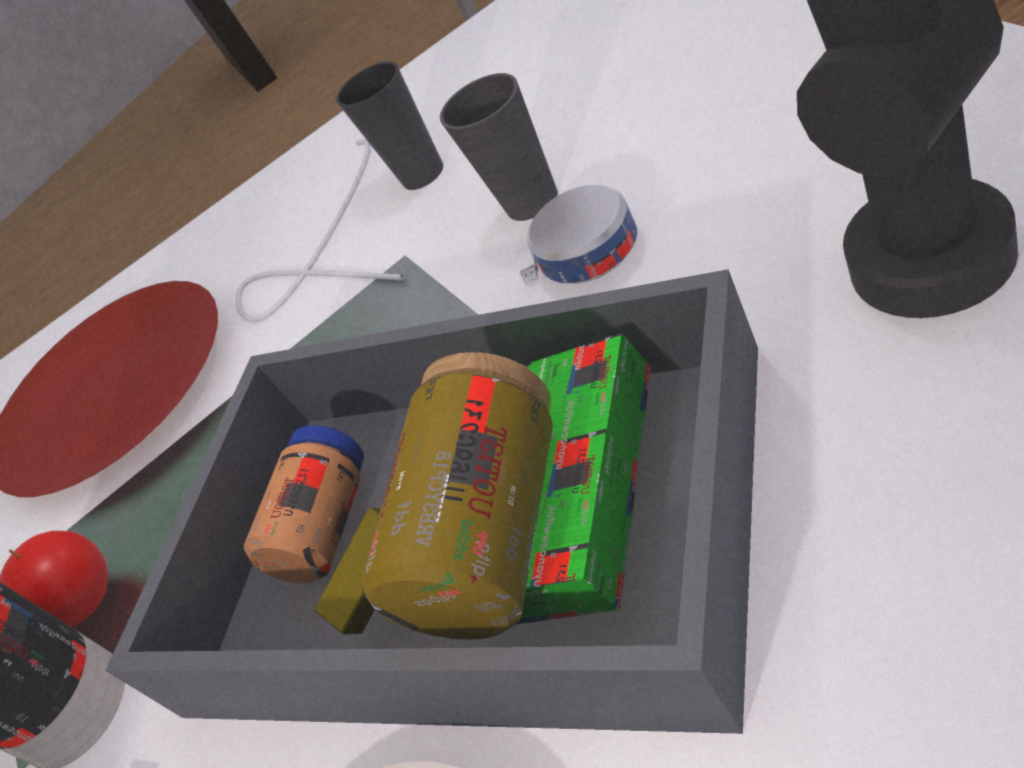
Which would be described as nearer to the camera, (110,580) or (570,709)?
(570,709)

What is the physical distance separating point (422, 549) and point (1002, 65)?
0.573 m

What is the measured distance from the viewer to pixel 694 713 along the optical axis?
479mm

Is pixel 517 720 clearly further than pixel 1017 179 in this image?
No

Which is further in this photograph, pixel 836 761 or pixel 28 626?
pixel 28 626

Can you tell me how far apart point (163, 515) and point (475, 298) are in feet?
1.036

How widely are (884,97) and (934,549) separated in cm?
23.6

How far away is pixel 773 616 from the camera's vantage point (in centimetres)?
52.2

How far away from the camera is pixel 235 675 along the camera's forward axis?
56.4cm

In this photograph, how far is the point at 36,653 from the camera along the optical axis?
2.076 feet

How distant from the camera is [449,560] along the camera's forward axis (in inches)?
18.83

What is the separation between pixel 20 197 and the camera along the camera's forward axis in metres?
3.829

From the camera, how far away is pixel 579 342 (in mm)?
657

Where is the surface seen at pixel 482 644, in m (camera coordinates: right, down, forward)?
(-0.018, 0.157, 0.585)

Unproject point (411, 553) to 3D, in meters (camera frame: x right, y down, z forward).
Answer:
(-0.050, 0.084, 0.483)

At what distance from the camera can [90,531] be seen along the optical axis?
0.832 metres

